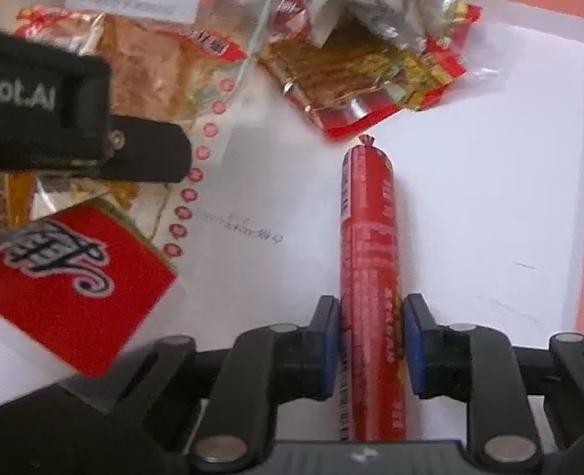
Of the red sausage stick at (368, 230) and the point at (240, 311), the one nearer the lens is the red sausage stick at (368, 230).
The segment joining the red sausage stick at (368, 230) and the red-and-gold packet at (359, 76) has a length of one hundred sixteen millimetres.
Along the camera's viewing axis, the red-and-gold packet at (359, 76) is two hundred thirty-one millimetres out.
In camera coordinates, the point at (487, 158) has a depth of two hundred fourteen millimetres.
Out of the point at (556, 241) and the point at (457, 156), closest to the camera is the point at (556, 241).
